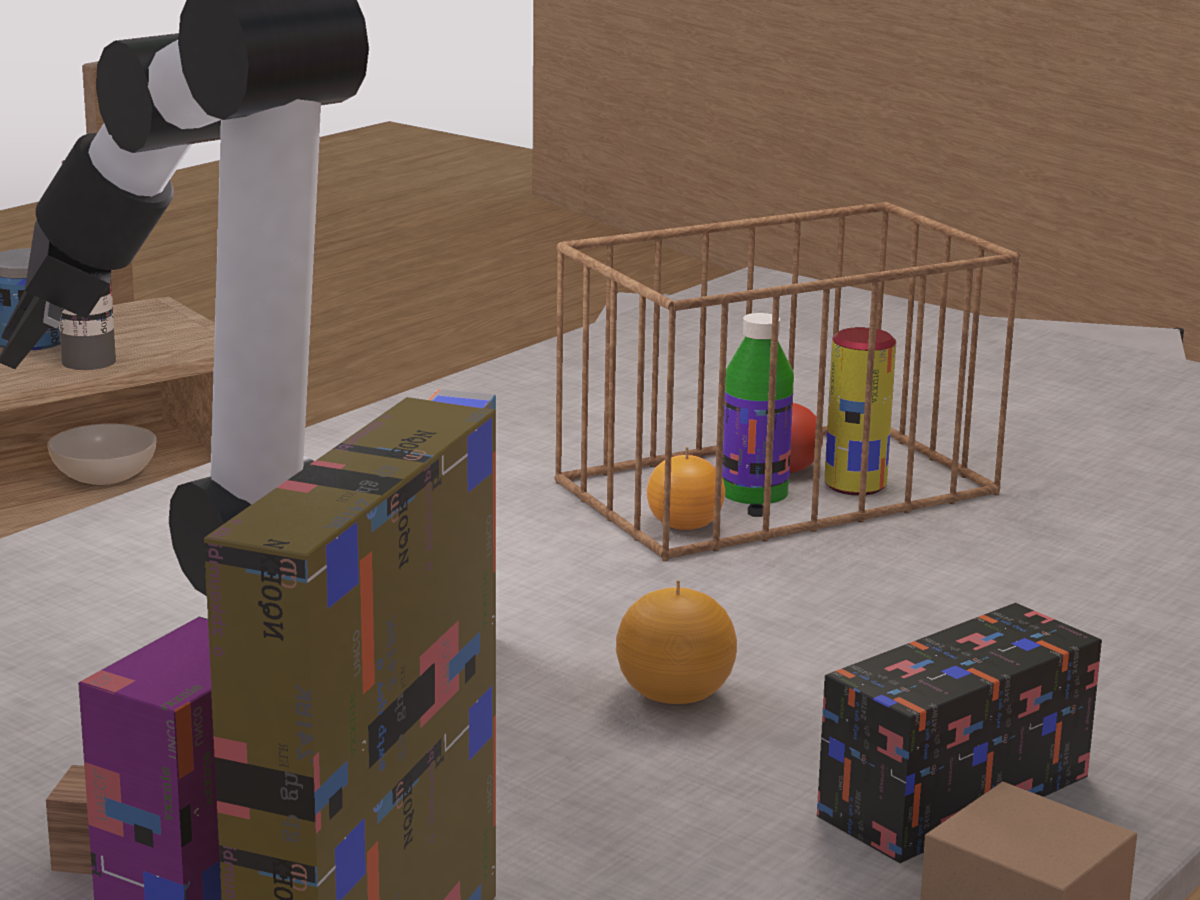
**Please report the distance between the lens and the bottle at (754,416).
[A] 97 centimeters [B] 644 centimeters [C] 182 centimeters [D] 343 centimeters**
[C] 182 centimeters

**Depth estimate for point (1078,756), please.
[A] 141 centimeters [B] 79 centimeters**
[A] 141 centimeters

**So how far away from us is point (734,714) in this picture?
[A] 103 centimeters [B] 150 centimeters**
[B] 150 centimeters

**What's the distance to the box at (361,668) from the camera position?
[A] 72 centimeters [B] 106 centimeters**
[B] 106 centimeters

**Estimate the camera's range to point (752,365).
[A] 182 centimeters [B] 411 centimeters [C] 273 centimeters**
[A] 182 centimeters

